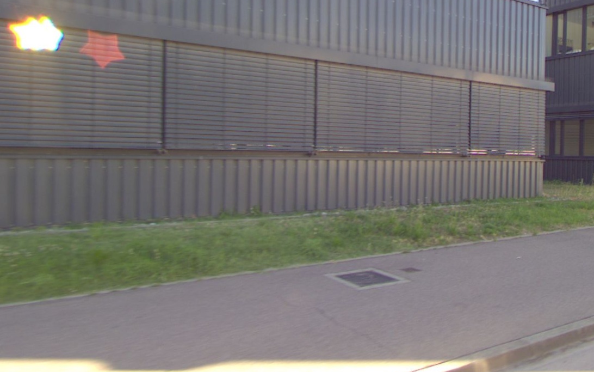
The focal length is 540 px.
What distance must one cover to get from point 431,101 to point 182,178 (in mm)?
5020

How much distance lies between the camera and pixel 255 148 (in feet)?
28.8

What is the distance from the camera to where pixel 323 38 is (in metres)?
9.28

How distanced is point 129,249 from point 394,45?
615 cm

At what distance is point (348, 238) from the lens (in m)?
7.55

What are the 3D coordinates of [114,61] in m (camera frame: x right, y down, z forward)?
(-2.45, -1.64, 7.72)

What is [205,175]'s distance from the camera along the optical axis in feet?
28.0

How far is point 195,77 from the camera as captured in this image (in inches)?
324

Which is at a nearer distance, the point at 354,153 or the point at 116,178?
the point at 116,178

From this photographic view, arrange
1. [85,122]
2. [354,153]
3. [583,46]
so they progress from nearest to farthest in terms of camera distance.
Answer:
1. [85,122]
2. [354,153]
3. [583,46]

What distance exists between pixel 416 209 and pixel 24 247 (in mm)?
5903

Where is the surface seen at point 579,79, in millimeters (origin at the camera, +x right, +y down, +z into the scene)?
(9838, -3539, 17545)

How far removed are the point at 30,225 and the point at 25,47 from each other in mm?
2165

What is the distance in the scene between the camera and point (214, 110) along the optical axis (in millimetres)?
8422

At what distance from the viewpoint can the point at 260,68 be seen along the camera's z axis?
8688mm

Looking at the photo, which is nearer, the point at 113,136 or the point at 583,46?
the point at 113,136

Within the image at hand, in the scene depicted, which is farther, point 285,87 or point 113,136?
point 285,87

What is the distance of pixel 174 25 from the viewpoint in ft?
26.3

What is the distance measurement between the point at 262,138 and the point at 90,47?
270 cm

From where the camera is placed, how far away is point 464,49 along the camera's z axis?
1088cm

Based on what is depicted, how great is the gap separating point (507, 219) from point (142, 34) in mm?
6554

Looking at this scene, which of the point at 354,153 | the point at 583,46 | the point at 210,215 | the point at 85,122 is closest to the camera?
the point at 85,122

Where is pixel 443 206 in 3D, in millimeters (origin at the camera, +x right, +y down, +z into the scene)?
(2723, 378, 9825)
